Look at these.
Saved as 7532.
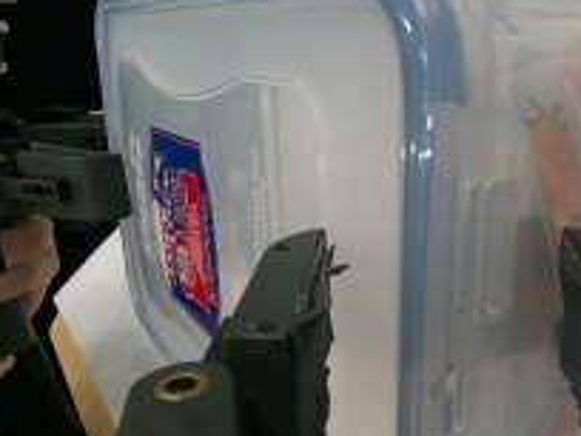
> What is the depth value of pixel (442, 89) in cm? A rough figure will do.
8
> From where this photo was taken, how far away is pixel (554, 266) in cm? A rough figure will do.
9
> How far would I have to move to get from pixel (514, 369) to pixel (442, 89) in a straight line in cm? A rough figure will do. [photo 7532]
5
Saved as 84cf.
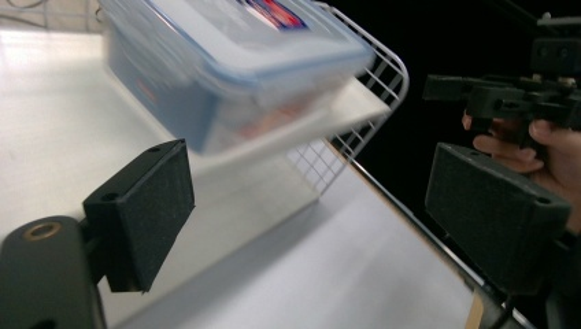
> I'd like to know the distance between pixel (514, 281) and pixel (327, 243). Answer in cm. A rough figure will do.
40
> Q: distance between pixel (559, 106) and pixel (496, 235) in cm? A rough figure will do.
24
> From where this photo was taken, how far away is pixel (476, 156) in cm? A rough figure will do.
9
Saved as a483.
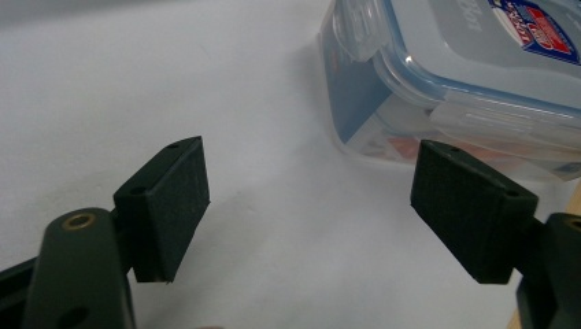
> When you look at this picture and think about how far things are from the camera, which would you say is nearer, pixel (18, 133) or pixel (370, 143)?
pixel (18, 133)
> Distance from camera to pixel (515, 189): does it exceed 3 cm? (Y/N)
Y
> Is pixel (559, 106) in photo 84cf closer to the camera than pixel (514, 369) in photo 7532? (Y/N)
N
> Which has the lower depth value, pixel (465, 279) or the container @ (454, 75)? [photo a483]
container @ (454, 75)
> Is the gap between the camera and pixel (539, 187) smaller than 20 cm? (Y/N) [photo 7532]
Y
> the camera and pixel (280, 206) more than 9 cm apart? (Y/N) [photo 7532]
Y
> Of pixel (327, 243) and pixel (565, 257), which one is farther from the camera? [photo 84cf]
pixel (327, 243)
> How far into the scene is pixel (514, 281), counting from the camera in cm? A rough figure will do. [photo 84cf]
7
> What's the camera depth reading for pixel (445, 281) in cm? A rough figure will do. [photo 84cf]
52
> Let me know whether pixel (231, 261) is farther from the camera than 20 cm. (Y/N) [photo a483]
N
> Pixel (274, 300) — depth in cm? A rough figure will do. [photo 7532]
8
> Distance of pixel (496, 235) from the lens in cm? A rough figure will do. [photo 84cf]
8
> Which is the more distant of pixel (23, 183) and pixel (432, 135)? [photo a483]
pixel (432, 135)
